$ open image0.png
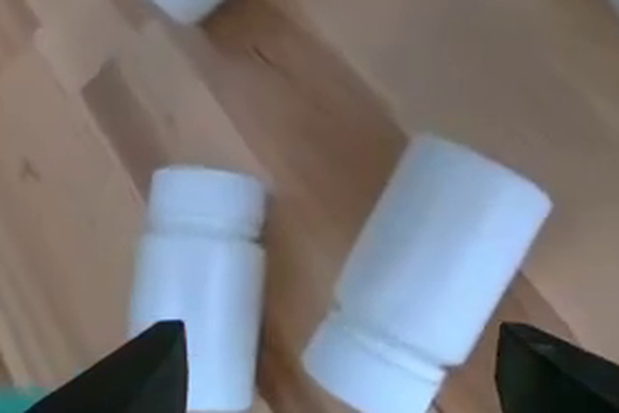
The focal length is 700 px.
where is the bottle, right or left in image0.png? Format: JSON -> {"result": "left"}
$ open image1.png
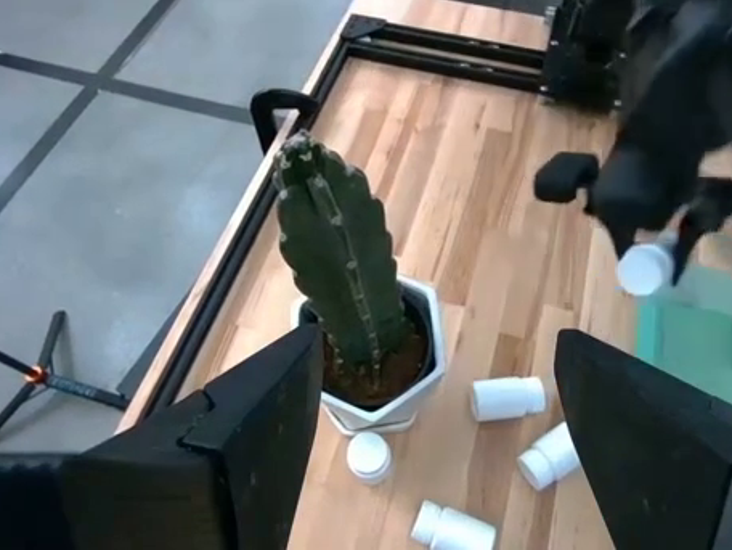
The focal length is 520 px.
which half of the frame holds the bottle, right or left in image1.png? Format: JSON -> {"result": "right"}
